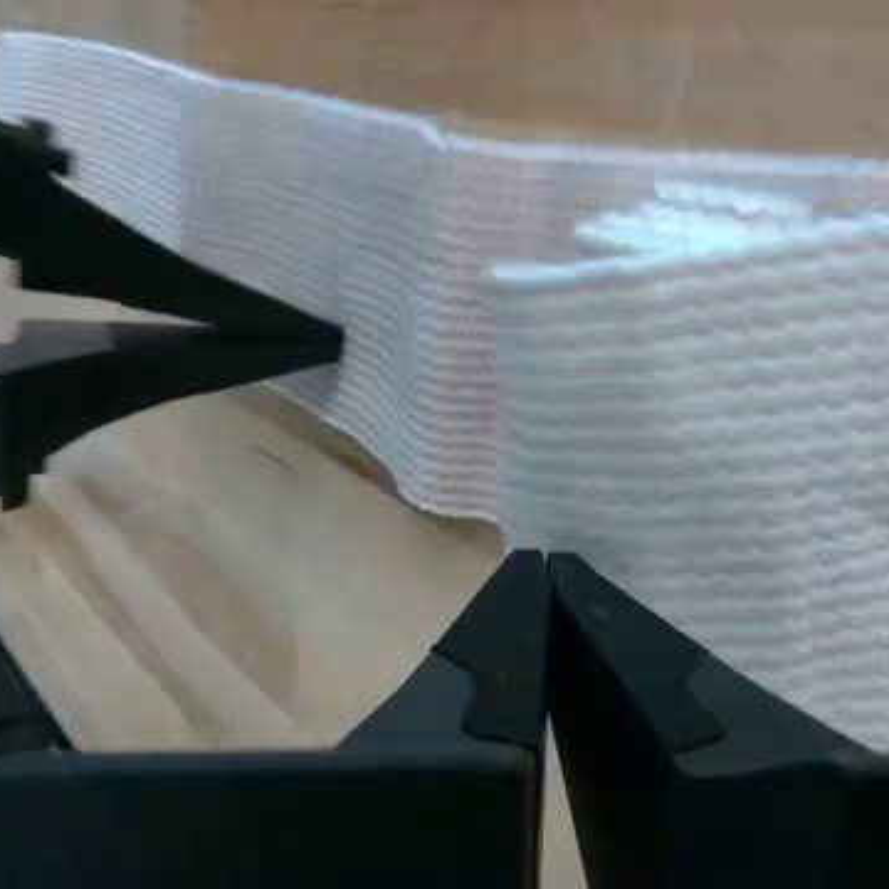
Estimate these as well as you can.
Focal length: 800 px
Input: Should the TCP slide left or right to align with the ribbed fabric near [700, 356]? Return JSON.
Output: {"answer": "right"}
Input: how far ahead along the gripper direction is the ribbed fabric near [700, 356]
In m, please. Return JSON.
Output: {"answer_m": 0.010}
